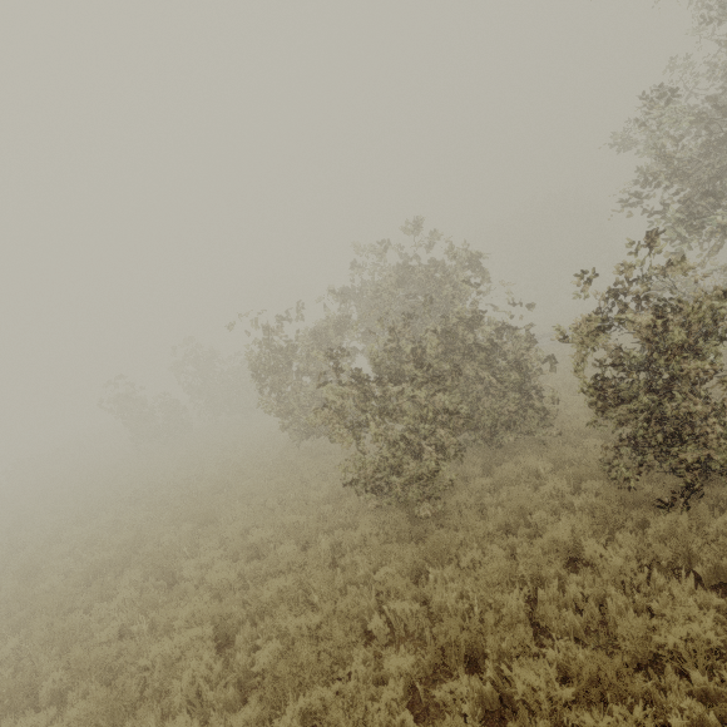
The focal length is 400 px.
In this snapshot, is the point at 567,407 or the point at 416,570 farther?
the point at 567,407

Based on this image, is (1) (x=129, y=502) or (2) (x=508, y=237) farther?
(2) (x=508, y=237)

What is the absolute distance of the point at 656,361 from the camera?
583 centimetres

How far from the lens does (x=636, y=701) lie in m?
4.10

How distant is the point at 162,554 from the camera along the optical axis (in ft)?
30.7

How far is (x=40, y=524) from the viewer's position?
50.2ft

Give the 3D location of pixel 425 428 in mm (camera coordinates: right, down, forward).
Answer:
(1204, 1245, 7790)

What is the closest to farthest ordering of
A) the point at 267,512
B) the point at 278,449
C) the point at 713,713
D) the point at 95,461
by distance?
1. the point at 713,713
2. the point at 267,512
3. the point at 278,449
4. the point at 95,461

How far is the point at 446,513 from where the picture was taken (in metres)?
8.26

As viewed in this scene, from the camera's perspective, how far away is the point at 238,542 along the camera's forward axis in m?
9.13

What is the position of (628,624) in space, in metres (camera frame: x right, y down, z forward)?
(3.02, 2.97, 4.62)

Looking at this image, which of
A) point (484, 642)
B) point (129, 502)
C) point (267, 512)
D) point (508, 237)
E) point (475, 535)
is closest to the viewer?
point (484, 642)

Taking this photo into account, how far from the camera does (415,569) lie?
7.04 m

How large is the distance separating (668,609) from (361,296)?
1435 cm

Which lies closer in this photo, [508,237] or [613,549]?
[613,549]

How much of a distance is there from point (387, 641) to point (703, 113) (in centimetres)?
1378

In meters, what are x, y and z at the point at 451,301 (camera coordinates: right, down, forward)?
(2.49, -1.76, 11.30)

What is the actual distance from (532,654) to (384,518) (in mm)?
4004

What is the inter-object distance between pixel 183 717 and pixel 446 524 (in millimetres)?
5136

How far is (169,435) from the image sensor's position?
93.0 feet

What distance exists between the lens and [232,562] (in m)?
8.79

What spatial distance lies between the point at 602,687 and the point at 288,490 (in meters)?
9.30

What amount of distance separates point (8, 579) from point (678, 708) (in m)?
14.7
